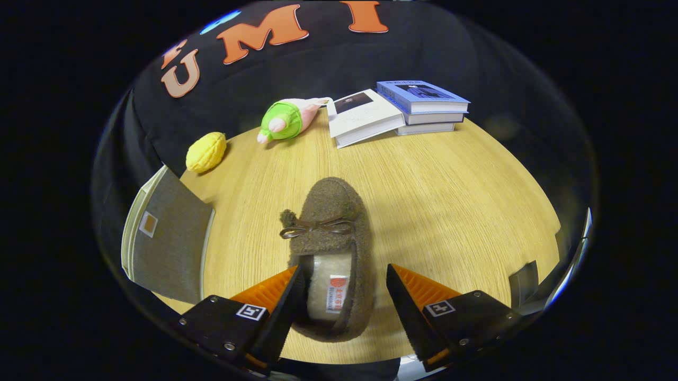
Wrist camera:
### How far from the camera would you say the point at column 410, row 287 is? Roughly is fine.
around 10 cm

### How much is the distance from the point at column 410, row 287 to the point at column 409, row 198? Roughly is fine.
around 18 cm

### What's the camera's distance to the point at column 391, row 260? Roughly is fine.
around 20 cm

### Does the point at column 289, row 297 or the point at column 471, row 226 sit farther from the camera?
the point at column 471, row 226

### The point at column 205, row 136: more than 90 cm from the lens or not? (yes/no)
no

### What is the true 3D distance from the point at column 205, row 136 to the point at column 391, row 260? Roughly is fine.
around 69 cm

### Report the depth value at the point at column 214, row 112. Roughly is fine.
around 54 cm

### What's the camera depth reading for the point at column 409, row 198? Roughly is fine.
around 25 cm

